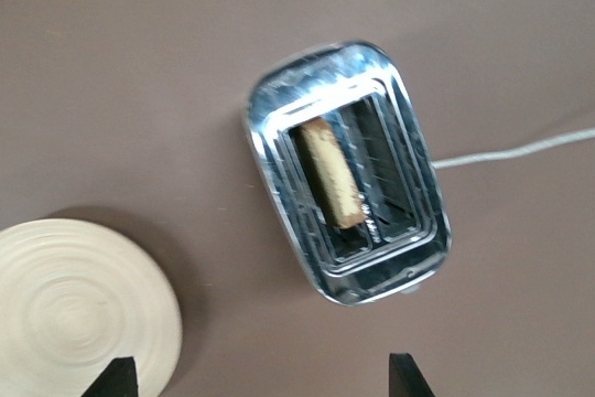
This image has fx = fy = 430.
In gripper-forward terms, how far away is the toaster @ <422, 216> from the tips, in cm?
Something like 27.3 cm.
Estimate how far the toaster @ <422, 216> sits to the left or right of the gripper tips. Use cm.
Should be 14.6 cm to the right.
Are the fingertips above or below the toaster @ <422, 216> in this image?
The fingertips appear below the toaster @ <422, 216> in the image.
